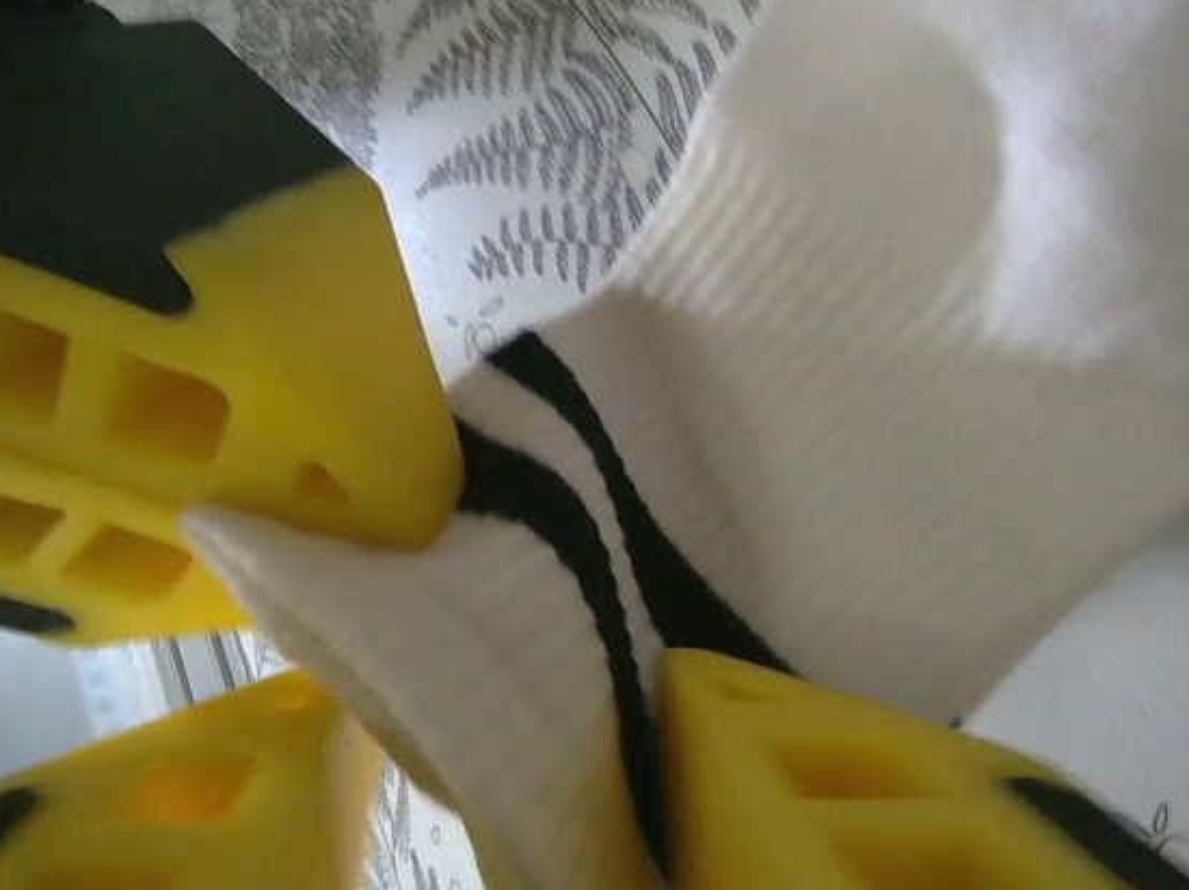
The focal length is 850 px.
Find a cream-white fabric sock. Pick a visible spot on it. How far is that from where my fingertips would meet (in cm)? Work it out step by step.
Where the fingertips would meet: pixel (516, 692), depth ≈ 9.3 cm
Cream-white fabric sock: pixel (861, 420), depth ≈ 10.6 cm
Forward = object depth - fingertip depth = 10.6 - 9.3 = 1.3 cm
Right of the fingertips ≈ 4.4 cm
Down from the fingertips ≈ -2.9 cm
Straight-line distance = √(forward² + right² + down²) = √(1.3² + 4.4² + (-2.9)²) = 5.4 cm
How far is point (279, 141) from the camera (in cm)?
8.9
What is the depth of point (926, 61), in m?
0.110
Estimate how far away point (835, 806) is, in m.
0.060
